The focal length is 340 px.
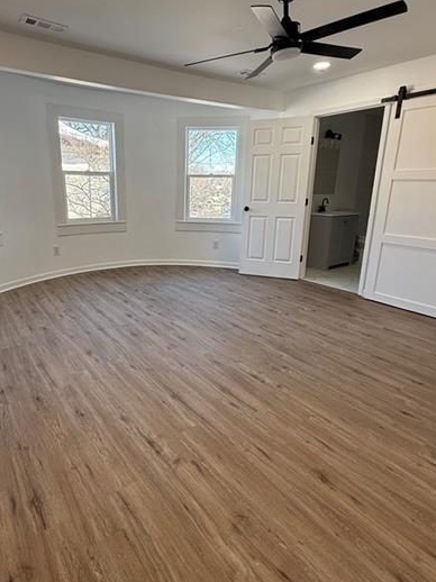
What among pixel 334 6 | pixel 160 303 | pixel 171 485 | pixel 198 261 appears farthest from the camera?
pixel 198 261

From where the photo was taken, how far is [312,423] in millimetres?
2168

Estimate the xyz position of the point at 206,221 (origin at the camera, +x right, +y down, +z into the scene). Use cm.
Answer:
(-23, -115, 562)

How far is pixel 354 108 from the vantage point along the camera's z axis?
14.1ft

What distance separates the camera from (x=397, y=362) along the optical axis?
3.00 metres

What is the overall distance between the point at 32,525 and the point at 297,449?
1.31 meters

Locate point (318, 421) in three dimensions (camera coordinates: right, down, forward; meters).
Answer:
(0.58, 0.77, 2.18)

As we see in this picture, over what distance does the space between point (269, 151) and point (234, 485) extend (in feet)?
14.4

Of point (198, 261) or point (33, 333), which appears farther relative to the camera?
point (198, 261)

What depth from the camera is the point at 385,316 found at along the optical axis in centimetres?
399

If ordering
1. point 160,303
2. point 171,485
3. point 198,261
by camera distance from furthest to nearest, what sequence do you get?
point 198,261 → point 160,303 → point 171,485

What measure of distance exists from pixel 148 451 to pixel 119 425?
0.27 metres

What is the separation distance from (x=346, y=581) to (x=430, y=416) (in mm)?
1341

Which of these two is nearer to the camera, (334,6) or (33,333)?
(334,6)

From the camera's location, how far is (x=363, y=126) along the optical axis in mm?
6496

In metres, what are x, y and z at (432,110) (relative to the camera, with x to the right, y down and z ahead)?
(2.12, -1.83, 3.66)

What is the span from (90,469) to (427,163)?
413 centimetres

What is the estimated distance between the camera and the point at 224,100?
14.3ft

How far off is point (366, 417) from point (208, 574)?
4.50ft

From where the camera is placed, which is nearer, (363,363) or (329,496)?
(329,496)

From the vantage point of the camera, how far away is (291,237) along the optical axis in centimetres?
507

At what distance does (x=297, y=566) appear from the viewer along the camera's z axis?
137cm

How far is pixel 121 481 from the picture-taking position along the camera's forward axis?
5.35 feet
